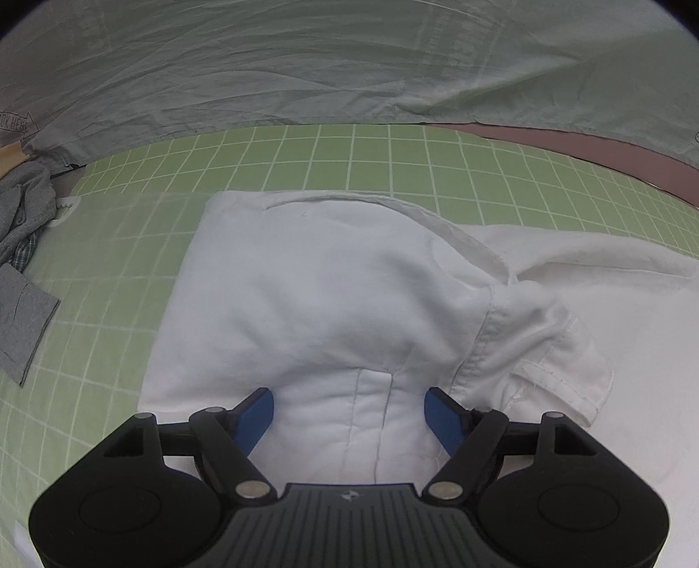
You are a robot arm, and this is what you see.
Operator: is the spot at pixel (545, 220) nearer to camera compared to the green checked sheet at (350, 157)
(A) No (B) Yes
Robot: (B) Yes
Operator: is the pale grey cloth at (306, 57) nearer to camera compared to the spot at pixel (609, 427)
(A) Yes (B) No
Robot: (B) No
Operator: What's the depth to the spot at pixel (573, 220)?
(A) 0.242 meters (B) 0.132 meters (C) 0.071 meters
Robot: (A) 0.242 meters
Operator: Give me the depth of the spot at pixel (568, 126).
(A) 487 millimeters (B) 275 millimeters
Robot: (B) 275 millimeters
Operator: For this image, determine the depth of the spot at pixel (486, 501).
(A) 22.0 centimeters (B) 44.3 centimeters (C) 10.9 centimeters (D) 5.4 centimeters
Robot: (D) 5.4 centimeters
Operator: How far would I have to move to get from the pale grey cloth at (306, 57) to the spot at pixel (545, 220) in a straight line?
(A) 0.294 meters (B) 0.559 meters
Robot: (A) 0.294 meters
